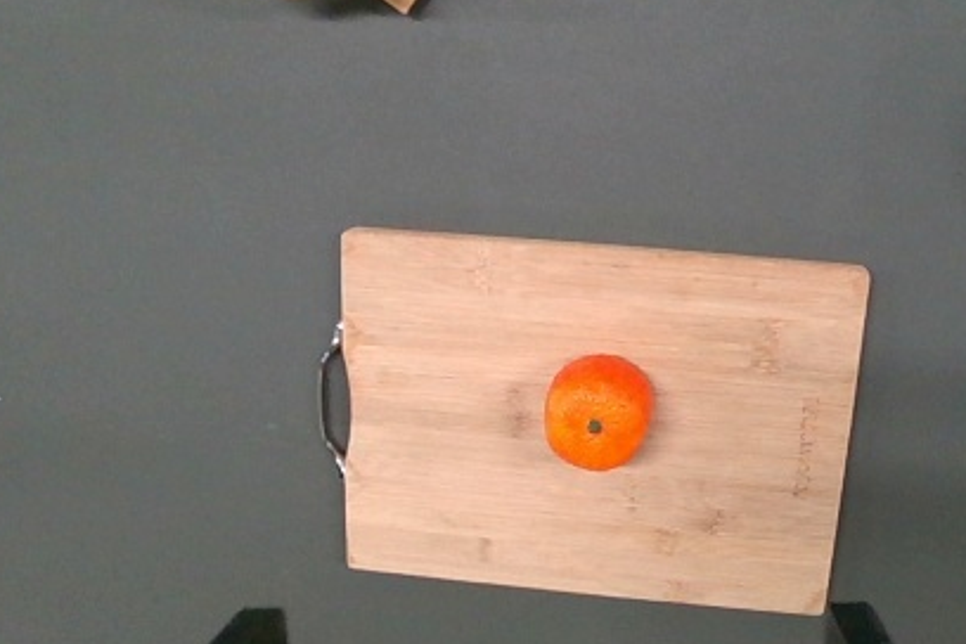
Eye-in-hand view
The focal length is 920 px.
From a fixed spot the same distance from both, which of the orange at pixel (597, 413) or the cutting board at pixel (460, 325) would need more zoom to fill the frame?
the orange
With only a small cloth at hand, which would be easier to cover completely, the orange at pixel (597, 413) or the cutting board at pixel (460, 325)?
the orange
